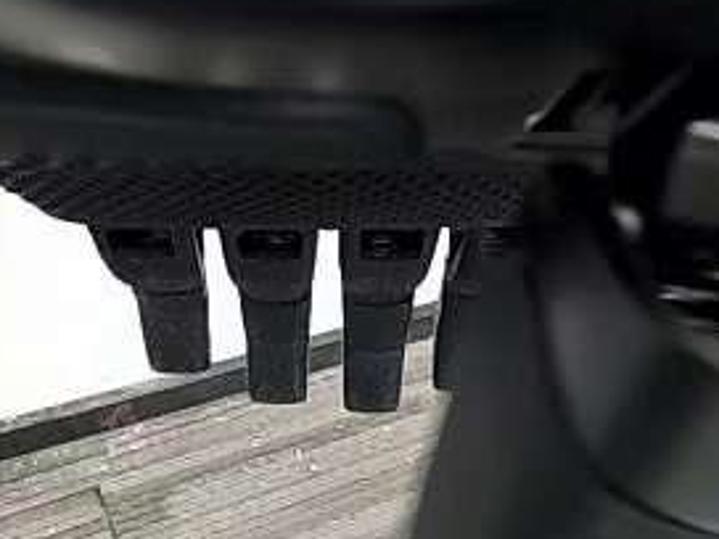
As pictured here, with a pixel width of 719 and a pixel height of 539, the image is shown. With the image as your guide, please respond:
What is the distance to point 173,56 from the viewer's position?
5.6 cm

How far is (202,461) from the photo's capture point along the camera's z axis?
598 millimetres

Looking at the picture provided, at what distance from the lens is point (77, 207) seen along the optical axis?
0.303 feet

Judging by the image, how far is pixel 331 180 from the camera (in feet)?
0.25

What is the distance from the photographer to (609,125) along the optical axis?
65mm

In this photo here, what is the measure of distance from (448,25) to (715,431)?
0.111ft

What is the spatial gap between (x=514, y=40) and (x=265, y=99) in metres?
0.02

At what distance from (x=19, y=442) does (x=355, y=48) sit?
22.83 inches

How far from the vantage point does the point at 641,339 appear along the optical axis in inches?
2.26

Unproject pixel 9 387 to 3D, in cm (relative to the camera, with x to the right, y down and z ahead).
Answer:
(-21.7, 7.3, 48.4)

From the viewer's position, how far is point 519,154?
6.8cm

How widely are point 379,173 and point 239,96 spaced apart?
0.065 feet

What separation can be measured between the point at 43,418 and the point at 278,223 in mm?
526

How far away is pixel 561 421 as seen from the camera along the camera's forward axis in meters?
0.06

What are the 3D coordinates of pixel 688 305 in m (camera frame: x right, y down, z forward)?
(0.026, 0.003, 0.064)

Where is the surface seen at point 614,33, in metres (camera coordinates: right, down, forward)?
(0.017, -0.016, 0.057)

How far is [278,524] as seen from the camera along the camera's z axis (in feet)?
1.96
